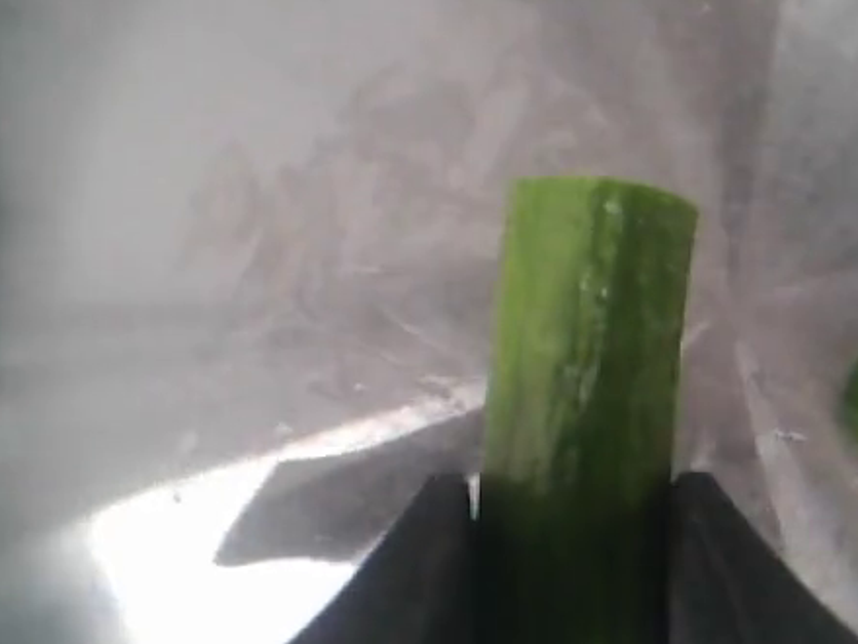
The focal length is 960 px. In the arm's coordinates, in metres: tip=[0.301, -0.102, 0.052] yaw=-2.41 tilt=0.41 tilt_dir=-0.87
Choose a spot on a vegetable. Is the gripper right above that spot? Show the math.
Vegetable: at (584, 412)
Where the gripper would land: (569, 544)
Error right in the image ≈ 0.002 m
Error up in the image ≈ 0.017 m
Image right, in the arm's axes = (cos(yaw), sin(yaw)) = (cos(-2.41), sin(-2.41)) = (-0.744, -0.668)
Image up, in the arm's axes = (-sin(yaw), cos(yaw)) = (0.668, -0.744)
Move = error right · image right + error up · image up = 0.002 · (-0.744, -0.668) + 0.017 · (0.668, -0.744) = (0.010, -0.014) m
New position = tip + move = (0.301, -0.102) + (0.010, -0.014) = (0.311, -0.116) m
Distance to move = √(0.010² + (-0.014)²) = 0.017 m
Lined up (within 0.02 m)? 0.017 < 0.02, so yes
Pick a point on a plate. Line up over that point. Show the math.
Plate: at (231, 157)
Where the gripper would land: (569, 544)
Error right in the image ≈ -0.054 m
Error up in the image ≈ 0.054 m
Image right, in the arm's axes = (cos(yaw), sin(yaw)) = (cos(-2.41), sin(-2.41)) = (-0.744, -0.668)
Image up, in the arm's axes = (-sin(yaw), cos(yaw)) = (0.668, -0.744)
Move = error right · image right + error up · image up = -0.054 · (-0.744, -0.668) + 0.054 · (0.668, -0.744) = (0.076, -0.004) m
New position = tip + move = (0.301, -0.102) + (0.076, -0.004) = (0.377, -0.106) m
Distance to move = √(0.076² + (-0.004)²) = 0.076 m
Already lined up (within 0.02 m)? 0.076 ≥ 0.02, so no
